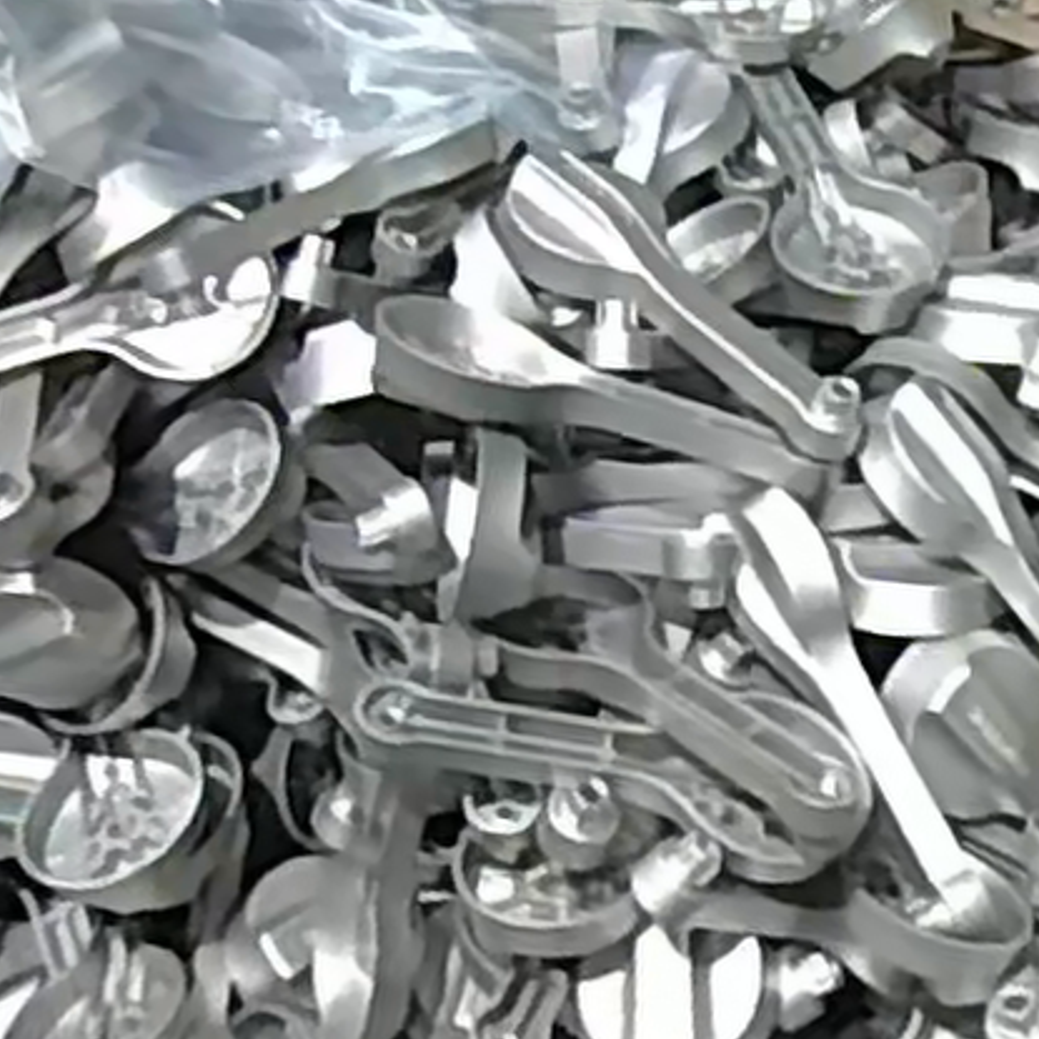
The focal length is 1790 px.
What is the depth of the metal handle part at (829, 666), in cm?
52.1
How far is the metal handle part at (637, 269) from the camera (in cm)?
56.0
